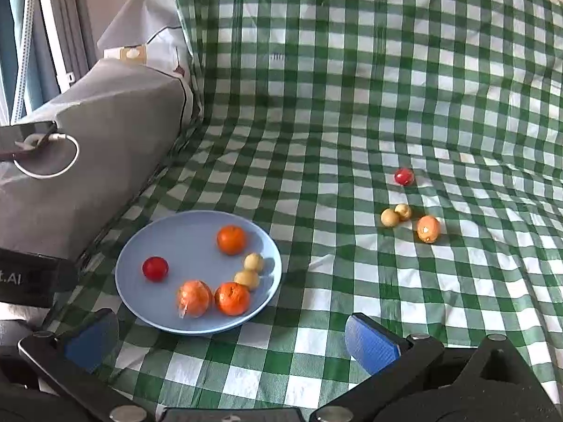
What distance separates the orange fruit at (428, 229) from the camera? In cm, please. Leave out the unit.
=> 44.4
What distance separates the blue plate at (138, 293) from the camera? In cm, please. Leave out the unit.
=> 38.9
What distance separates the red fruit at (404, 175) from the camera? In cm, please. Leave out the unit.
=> 54.4
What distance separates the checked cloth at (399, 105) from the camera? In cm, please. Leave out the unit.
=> 63.6
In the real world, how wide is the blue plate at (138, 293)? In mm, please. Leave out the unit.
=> 196
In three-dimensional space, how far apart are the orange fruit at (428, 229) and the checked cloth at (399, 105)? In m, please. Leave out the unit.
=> 0.330
